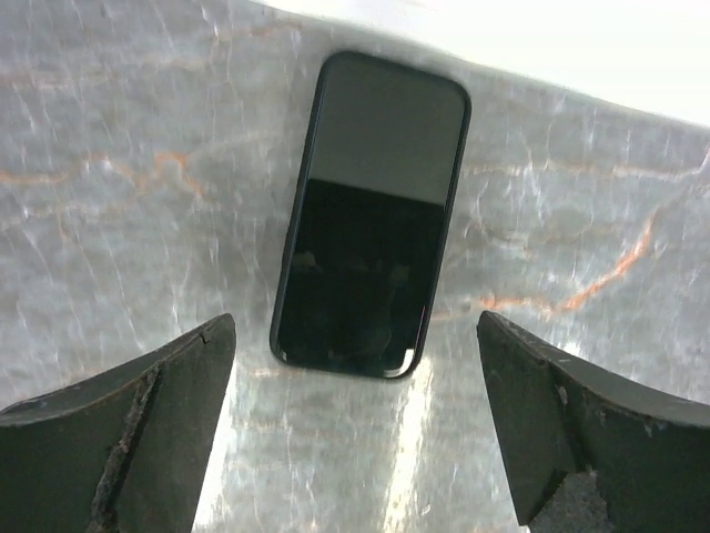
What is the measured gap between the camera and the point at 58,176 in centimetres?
19.2

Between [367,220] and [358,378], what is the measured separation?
0.080 metres

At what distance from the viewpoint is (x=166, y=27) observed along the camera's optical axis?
0.639 feet

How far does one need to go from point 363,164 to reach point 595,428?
0.158m

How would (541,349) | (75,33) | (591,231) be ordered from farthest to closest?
(591,231)
(75,33)
(541,349)

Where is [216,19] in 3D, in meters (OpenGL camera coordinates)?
(-0.067, 0.114, -0.198)

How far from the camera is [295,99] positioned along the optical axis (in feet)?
0.679

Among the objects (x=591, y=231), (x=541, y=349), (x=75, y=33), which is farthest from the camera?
(x=591, y=231)

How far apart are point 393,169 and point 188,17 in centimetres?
11.6

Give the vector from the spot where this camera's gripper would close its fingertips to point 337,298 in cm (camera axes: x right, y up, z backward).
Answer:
(-1.0, 0.4, -6.4)

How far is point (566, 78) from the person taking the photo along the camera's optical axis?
0.231 meters

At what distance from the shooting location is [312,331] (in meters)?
0.213

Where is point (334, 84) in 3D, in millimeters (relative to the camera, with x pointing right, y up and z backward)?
(-13, 85, -202)

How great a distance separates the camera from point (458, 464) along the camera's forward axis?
0.775ft

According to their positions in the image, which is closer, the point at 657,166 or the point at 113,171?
the point at 113,171

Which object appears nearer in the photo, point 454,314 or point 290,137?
point 290,137

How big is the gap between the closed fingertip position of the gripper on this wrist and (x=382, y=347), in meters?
0.075

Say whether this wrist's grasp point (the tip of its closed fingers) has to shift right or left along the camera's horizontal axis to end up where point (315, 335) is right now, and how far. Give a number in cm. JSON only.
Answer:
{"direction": "left", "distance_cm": 2.1}

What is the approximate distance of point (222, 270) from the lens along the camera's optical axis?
0.207 m

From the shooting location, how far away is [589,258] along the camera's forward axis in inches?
9.48

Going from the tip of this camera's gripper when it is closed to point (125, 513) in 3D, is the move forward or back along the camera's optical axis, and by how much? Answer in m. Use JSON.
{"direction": "back", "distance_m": 0.068}

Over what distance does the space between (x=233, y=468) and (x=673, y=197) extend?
0.283 metres

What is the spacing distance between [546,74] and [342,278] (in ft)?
0.501

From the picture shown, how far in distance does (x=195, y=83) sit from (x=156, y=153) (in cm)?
3.7

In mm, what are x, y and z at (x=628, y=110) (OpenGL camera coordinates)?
(148, 87, -239)

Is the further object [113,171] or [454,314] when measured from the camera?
[454,314]

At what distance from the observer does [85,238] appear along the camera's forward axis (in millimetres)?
196
